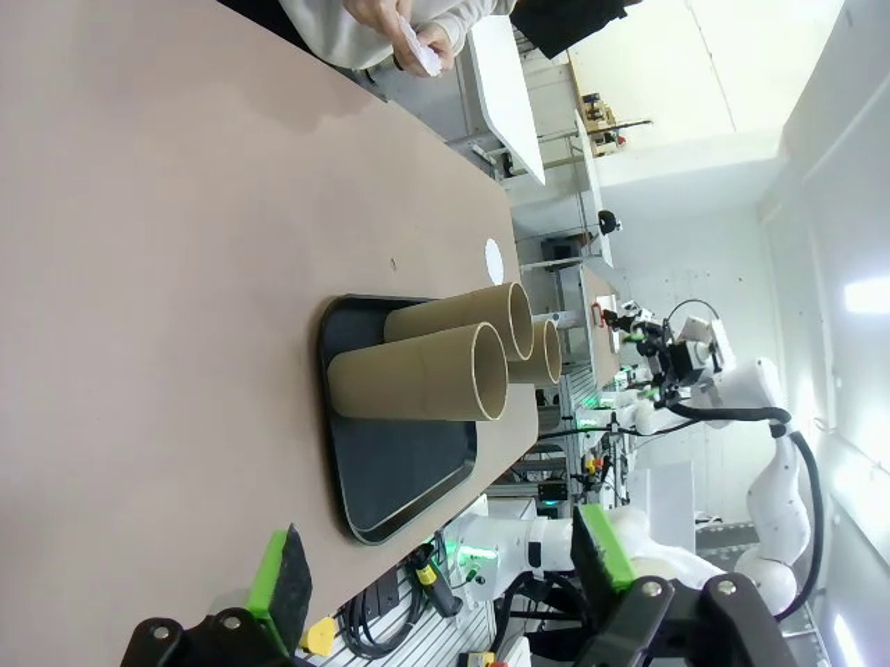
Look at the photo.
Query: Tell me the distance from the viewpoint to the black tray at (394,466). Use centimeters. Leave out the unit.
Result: 57.0
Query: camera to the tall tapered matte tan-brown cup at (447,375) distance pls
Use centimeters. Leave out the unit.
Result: 40.9
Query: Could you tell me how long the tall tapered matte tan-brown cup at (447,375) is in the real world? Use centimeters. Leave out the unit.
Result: 16.6
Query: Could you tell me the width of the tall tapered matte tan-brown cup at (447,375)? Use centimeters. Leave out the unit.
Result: 7.0
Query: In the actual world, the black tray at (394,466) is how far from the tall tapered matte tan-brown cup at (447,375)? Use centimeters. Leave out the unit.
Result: 20.8
